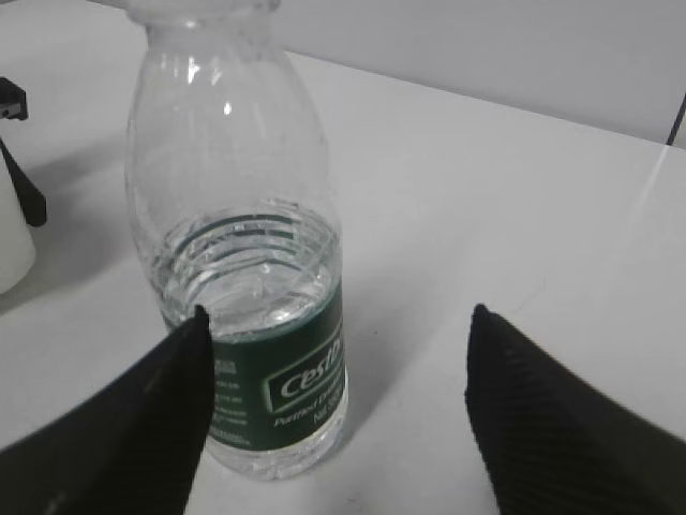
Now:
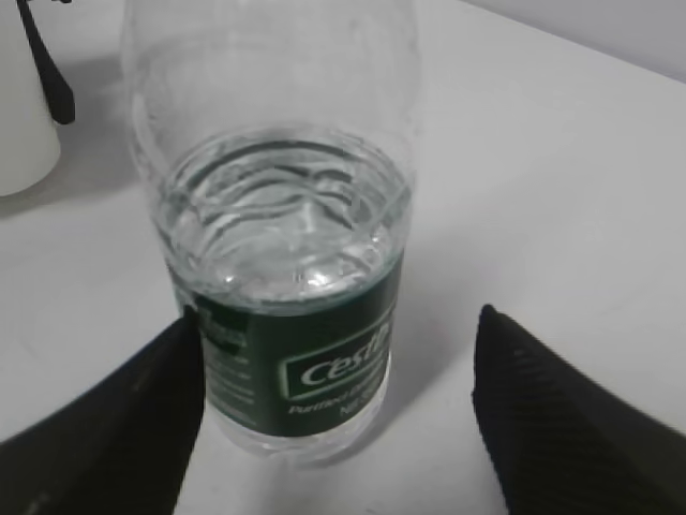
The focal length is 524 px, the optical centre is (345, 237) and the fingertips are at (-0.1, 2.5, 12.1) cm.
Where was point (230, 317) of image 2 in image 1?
[220, 349]
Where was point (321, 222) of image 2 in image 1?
[276, 269]
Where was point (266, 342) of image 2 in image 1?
[250, 365]
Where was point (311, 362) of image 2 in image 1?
[286, 376]
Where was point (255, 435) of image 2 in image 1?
[249, 454]
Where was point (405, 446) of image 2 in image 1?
[372, 447]
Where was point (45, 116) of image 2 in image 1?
[20, 222]
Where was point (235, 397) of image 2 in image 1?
[230, 422]
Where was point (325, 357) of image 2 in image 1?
[296, 371]
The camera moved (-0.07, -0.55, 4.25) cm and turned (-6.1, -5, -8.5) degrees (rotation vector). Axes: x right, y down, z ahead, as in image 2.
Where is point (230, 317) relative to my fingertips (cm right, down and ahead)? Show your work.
In image 1: (220, 349)
Lens distortion: small
Corrected for the turn = (220, 349) rotated by (6.1, 5, 8.5) degrees = (258, 275)
Parallax in y = 275 − 317 = -42 px
Pixels from centre = 275 − 237 = 38 px
Depth = (focal length × move down − pixels from centre × move ahead) ÷ parallax = (524 × (-0.55) − 38 × 4.25) ÷ (-42) = (-288.2 − 161.5) ÷ (-42) = -449.7 ÷ (-42) = 10.7 cm
Right of the camera = (x − centre x) × depth ÷ focal length = (230 − 345) × 10.7 ÷ 524 = -2.3 cm
Down from the camera = (y − centre y) × depth ÷ focal length = (317 − 237) × 10.7 ÷ 524 = 1.6 cm
From the fingertips = (right, down, depth) − fingertips = (-2.3, 1.6, 10.7) − (-0.1, 2.5, 12.1) = (-2.2, -0.9, -1.4) cm
Between the fingers? maybe
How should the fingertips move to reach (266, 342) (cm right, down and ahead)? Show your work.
In image 1: (250, 365)
Lens distortion: small
Corrected for the turn = (250, 365) rotated by (6.1, 5, 8.5) degrees = (285, 295)
Parallax in y = 295 − 342 = -47 px
Pixels from centre = 295 − 237 = 58 px
Depth = (focal length × move down − pixels from centre × move ahead) ÷ parallax = (524 × (-0.55) − 58 × 4.25) ÷ (-47) = (-288.2 − 246.5) ÷ (-47) = -534.7 ÷ (-47) = 11.4 cm
Right of the camera = (x − centre x) × depth ÷ focal length = (266 − 345) × 11.4 ÷ 524 = -1.7 cm
Down from the camera = (y − centre y) × depth ÷ focal length = (342 − 237) × 11.4 ÷ 524 = 2.3 cm
From the fingertips = (right, down, depth) − fingertips = (-1.7, 2.3, 11.4) − (-0.1, 2.5, 12.1) = (-1.6, -0.2, -0.7) cm
Between the fingers? yes
